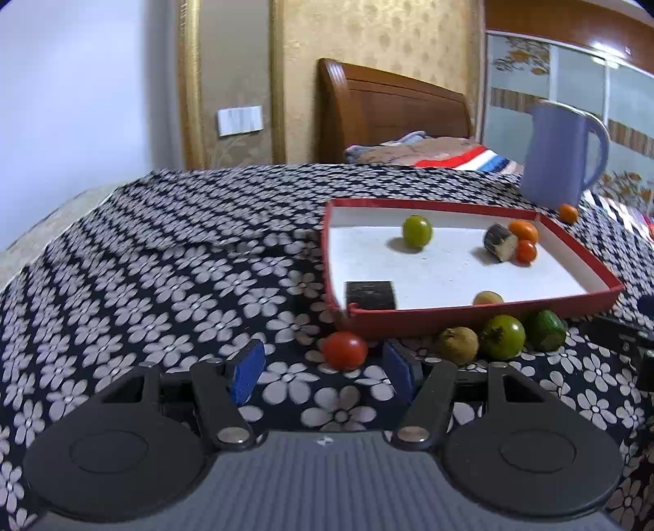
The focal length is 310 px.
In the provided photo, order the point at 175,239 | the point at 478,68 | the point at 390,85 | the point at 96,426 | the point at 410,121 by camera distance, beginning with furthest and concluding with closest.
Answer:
the point at 478,68, the point at 410,121, the point at 390,85, the point at 175,239, the point at 96,426

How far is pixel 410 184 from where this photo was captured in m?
0.541

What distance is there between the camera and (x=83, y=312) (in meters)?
0.224

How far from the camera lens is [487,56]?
8.405 feet

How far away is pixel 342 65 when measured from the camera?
45.18 inches

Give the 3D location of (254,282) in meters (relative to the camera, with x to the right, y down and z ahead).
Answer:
(-0.063, 0.010, 0.271)

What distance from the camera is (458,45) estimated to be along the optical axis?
1.920 m

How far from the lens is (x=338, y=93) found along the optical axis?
1.128 meters

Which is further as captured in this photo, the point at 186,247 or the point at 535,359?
the point at 186,247

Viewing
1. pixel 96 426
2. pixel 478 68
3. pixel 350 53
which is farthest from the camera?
pixel 478 68

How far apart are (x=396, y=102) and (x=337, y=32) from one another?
511 millimetres

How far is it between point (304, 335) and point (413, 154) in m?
1.165

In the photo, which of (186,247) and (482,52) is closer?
(186,247)

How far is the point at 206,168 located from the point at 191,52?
396mm

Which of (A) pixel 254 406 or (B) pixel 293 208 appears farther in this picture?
(B) pixel 293 208

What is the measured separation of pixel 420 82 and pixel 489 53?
210.7cm

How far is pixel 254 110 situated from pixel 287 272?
900 mm

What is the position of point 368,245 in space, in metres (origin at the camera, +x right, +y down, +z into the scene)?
(0.048, -0.029, 0.327)

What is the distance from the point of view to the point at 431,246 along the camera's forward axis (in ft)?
1.081

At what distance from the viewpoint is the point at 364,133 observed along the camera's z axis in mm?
1295

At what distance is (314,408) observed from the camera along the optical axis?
159mm

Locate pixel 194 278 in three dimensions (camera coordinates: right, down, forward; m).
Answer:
(-0.125, 0.006, 0.278)

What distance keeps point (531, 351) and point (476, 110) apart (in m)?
3.281
